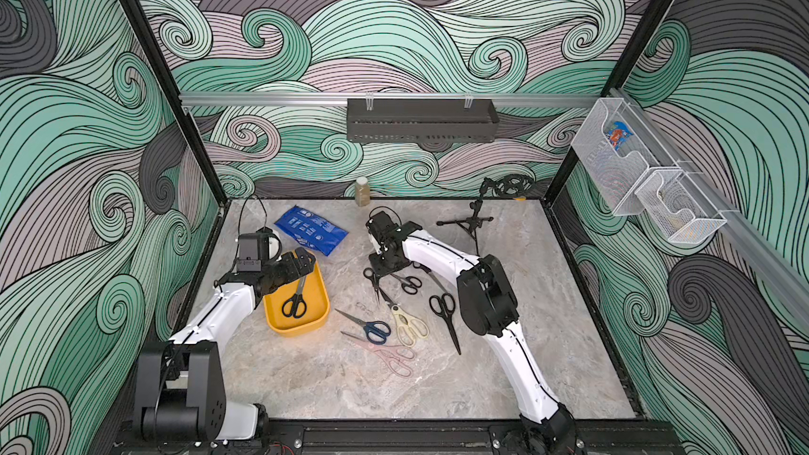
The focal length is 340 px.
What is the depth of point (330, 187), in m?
1.234
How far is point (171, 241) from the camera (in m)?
0.969
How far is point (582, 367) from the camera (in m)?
0.856
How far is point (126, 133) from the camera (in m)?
0.799
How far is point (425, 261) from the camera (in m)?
0.732
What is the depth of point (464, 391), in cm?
82.3
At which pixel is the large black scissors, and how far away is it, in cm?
(438, 304), 96.9 cm
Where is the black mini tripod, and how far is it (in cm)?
(473, 222), 107.6 cm
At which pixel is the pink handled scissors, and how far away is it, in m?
(397, 357), 0.871 m
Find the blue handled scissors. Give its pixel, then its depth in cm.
(376, 331), 91.2 cm
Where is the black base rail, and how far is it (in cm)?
(616, 442), 75.9 cm
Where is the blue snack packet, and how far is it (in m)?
(312, 231), 1.106 m
